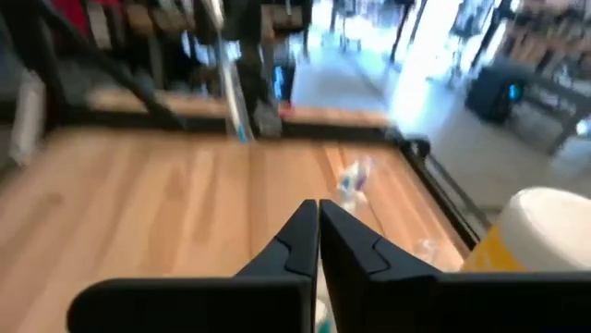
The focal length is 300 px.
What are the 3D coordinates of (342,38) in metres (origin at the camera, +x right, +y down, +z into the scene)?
(0.684, -1.788, 4.277)

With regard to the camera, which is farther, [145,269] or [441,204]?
[441,204]

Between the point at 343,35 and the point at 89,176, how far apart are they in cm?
431.7

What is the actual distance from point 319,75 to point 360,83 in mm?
463

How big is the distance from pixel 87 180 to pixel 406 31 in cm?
466.4

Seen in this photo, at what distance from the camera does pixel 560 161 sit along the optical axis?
259.7 cm

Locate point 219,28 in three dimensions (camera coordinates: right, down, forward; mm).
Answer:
(-76, -137, 303)

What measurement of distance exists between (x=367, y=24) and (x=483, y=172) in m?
2.799

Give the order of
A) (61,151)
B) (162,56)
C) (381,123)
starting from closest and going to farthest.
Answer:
(61,151) → (381,123) → (162,56)

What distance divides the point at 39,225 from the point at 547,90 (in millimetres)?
3663

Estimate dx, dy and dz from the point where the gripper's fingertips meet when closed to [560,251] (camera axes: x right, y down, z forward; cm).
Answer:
(16.8, 4.0, 9.0)

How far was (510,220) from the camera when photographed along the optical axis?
233 mm

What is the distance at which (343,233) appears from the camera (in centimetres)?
7.8

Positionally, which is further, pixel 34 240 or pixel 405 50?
pixel 405 50

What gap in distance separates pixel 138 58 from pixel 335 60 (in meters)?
2.774

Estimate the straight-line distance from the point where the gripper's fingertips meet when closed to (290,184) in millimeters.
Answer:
435

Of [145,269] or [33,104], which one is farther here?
[33,104]

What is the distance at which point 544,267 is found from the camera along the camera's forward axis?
207 mm

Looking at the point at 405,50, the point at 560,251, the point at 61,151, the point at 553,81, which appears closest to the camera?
the point at 560,251

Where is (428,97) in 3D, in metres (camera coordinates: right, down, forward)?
(1.507, -0.741, 3.349)

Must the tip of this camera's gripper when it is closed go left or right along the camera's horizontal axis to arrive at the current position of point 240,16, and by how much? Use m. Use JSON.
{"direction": "left", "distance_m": 0.068}

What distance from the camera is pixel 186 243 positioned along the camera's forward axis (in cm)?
41.2

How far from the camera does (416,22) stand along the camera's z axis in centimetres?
420.8

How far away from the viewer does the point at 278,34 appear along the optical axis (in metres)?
0.372

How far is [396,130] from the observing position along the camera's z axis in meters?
0.729

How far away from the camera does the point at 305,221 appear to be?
8.5cm

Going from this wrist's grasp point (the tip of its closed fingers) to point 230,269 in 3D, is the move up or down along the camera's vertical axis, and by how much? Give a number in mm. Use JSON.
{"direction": "down", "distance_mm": 118}
